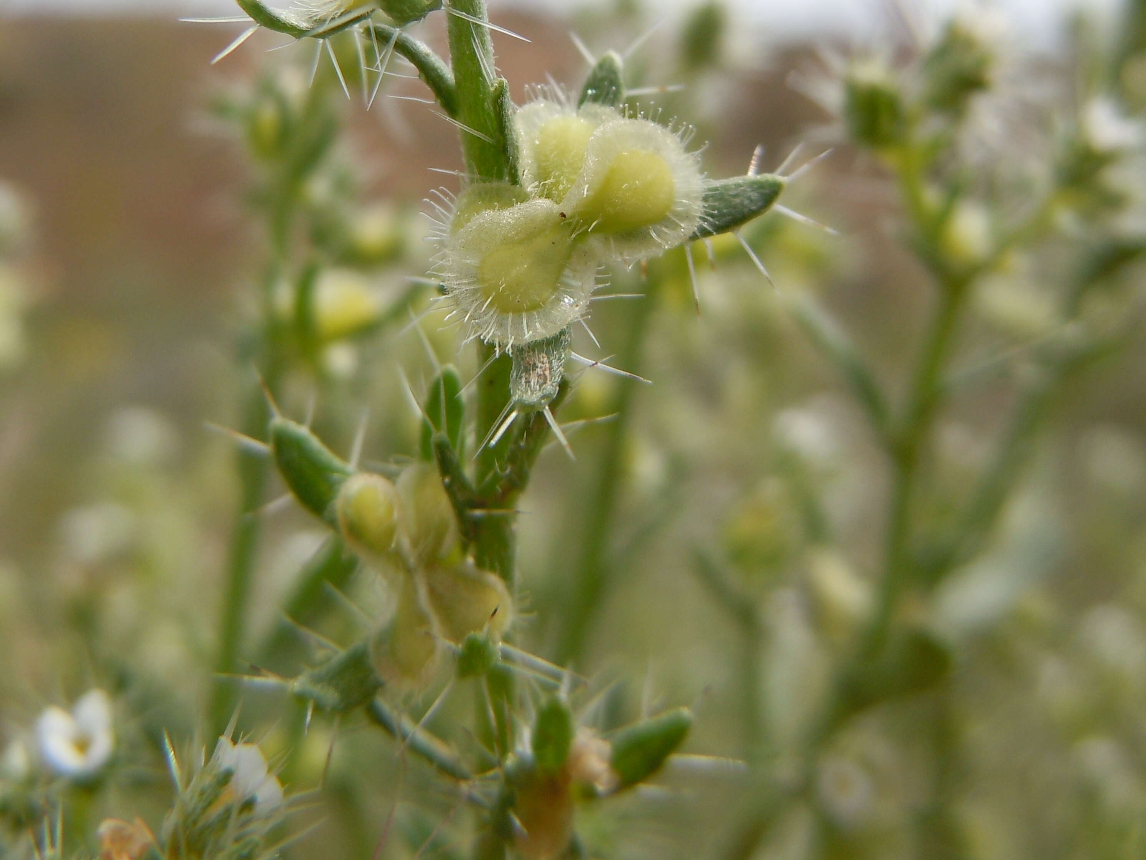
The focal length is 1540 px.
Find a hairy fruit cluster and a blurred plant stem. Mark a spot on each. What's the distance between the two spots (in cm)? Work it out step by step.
Hairy fruit cluster: at (565, 219), depth ≈ 2.9 cm
Blurred plant stem: at (605, 486), depth ≈ 5.6 cm
Difference across the image ≈ 1.0 cm
Depth difference = 5.6 − 2.9 = 2.7 cm
Straight-line distance = √(difference across the image² + depth difference²) = √(1.0² + 2.7²) = 2.9 cm
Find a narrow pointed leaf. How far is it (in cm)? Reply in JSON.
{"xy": [736, 202], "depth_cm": 2.9}
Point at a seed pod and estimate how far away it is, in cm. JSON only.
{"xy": [514, 267], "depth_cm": 2.9}
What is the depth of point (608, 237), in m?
0.030
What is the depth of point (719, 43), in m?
0.063
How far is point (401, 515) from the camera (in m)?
0.030
